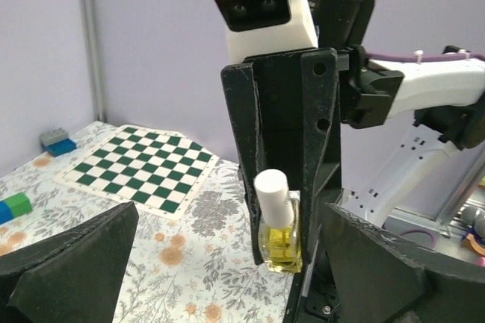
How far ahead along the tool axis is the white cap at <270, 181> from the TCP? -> The white cap at <270, 181>: 1.3 centimeters.
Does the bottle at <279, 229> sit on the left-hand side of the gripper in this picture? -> No.
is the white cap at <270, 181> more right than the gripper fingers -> Yes.
